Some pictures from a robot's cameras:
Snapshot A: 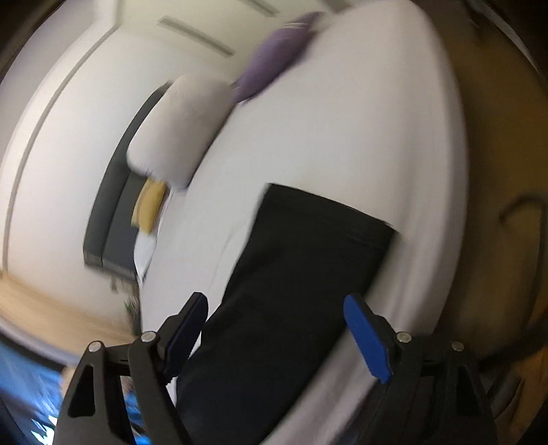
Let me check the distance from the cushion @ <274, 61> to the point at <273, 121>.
29.2 cm.
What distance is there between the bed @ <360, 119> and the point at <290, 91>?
30.6 cm.
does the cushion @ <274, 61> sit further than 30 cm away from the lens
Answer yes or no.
Yes.
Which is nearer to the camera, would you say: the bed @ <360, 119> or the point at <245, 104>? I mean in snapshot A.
The bed @ <360, 119>.
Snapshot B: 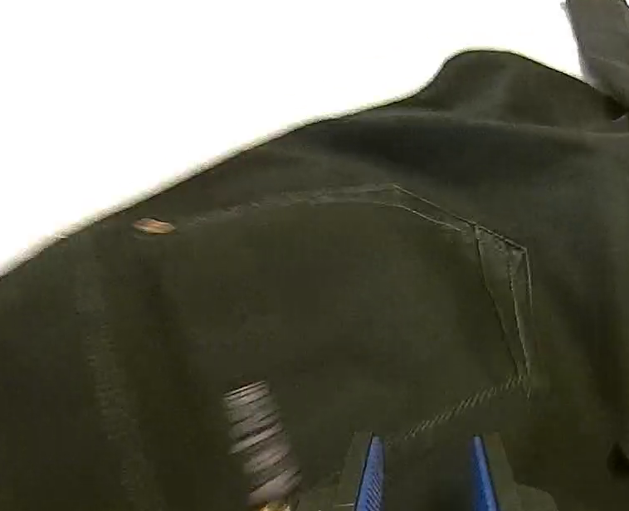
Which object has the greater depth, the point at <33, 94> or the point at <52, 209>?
The point at <33, 94>.
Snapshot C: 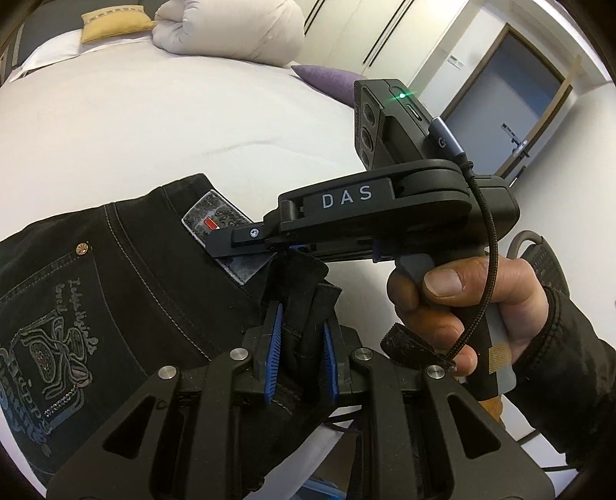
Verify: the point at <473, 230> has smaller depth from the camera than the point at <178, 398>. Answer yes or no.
No.
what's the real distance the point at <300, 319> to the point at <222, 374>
5.4 cm.
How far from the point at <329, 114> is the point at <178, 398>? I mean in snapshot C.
72.9 cm.
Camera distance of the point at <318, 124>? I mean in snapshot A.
31.6 cm.
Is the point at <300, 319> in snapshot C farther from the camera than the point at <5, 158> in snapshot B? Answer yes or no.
No.
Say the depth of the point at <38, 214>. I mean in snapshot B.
29.2 cm.
